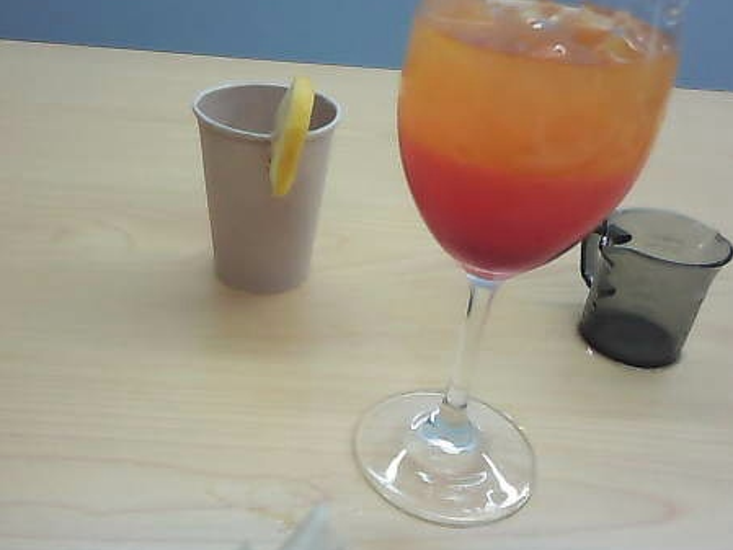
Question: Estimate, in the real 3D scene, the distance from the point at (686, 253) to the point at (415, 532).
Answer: Approximately 0.196 meters

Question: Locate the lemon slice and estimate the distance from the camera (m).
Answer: (293, 134), 0.310 meters

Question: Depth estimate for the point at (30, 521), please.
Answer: Approximately 0.251 meters

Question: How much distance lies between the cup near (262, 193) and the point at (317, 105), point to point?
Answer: Approximately 0.066 meters

